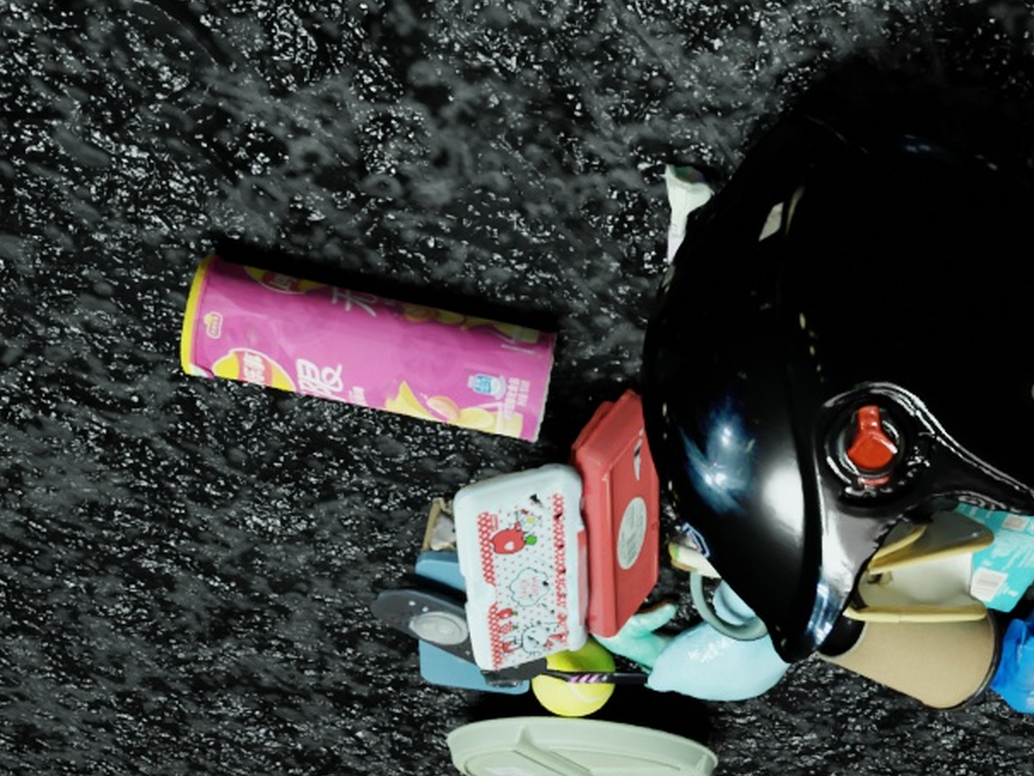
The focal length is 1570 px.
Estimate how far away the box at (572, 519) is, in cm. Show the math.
Edge pixels: (637, 395), (481, 668)
True size across the view ≈ 20.9 cm
Apparent size = √((637 − 481)² + (668 − 395)²) = 314 px
Depth = focal length × true size / apparent size = 1570 × 20.9 / 314 = 104.5 cm
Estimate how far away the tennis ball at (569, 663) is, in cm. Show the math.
Edge pixels: (530, 685), (614, 686)
True size across the view ≈ 6.6 cm
Apparent size = √((614 − 530)² + (686 − 685)²) = 84 px
Depth = focal length × true size / apparent size = 1570 × 6.6 / 84 = 123.4 cm
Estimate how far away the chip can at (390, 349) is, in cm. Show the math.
Edge pixels: (185, 311), (547, 384)
True size across the view ≈ 22.3 cm
Apparent size = √((547 − 185)² + (384 − 311)²) = 369 px
Depth = focal length × true size / apparent size = 1570 × 22.3 / 369 = 94.9 cm
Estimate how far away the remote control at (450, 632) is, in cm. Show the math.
Edge pixels: (382, 589), (541, 672)
True size across the view ≈ 12.8 cm
Apparent size = √((541 − 382)² + (672 − 589)²) = 179 px
Depth = focal length × true size / apparent size = 1570 × 12.8 / 179 = 112.3 cm
